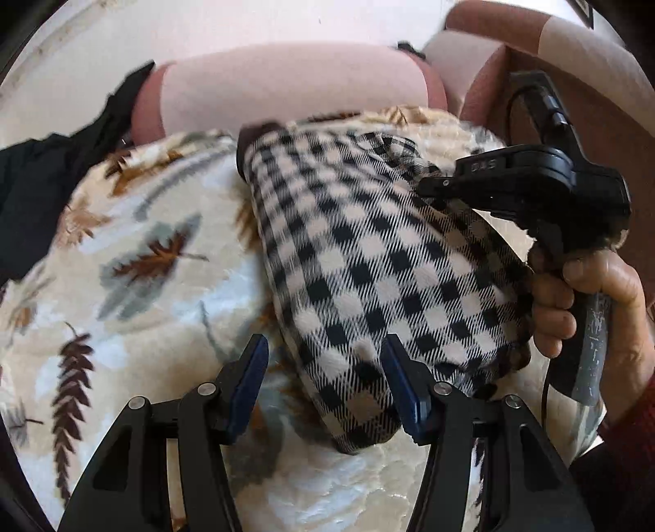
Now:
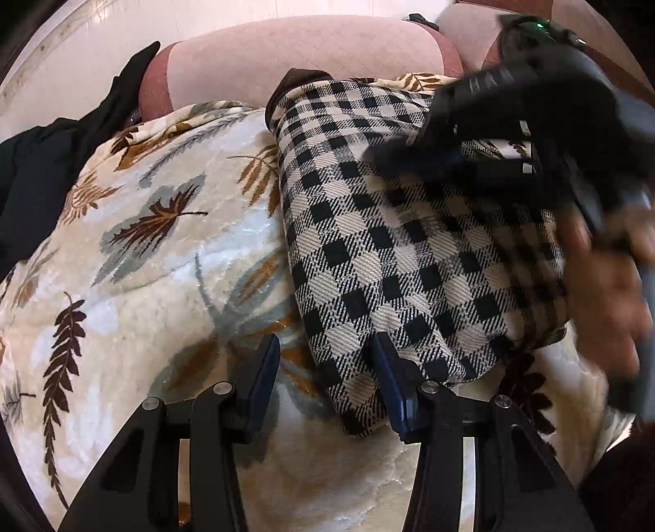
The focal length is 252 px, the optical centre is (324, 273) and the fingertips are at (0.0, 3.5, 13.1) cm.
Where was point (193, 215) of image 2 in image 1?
[192, 257]
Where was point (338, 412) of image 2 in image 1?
[345, 430]
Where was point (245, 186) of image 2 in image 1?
[240, 231]
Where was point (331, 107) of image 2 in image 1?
[306, 154]
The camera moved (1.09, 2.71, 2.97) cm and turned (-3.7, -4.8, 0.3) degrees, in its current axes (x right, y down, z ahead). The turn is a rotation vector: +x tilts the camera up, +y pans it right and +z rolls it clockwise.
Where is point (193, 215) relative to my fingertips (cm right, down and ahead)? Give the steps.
Same point in image 1: (192, 257)
Lens distortion: too large to triangulate
Depth ~ 22.4 cm
Right of the camera ~ -13.3 cm
Down from the camera ~ -5.9 cm
From the fingertips = (right, down, depth) - fingertips = (-13.3, -5.9, 22.4) - (0.0, 3.5, 13.1) = (-13.3, -9.4, 9.3) cm
Between the fingers? no
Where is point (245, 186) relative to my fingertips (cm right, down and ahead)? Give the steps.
Same point in image 1: (240, 231)
Lens distortion: too large to triangulate
Depth ~ 24.5 cm
Right of the camera ~ -8.4 cm
Down from the camera ~ -9.2 cm
From the fingertips = (right, down, depth) - fingertips = (-8.4, -9.2, 24.5) - (0.0, 3.5, 13.1) = (-8.4, -12.7, 11.4) cm
Between the fingers? no
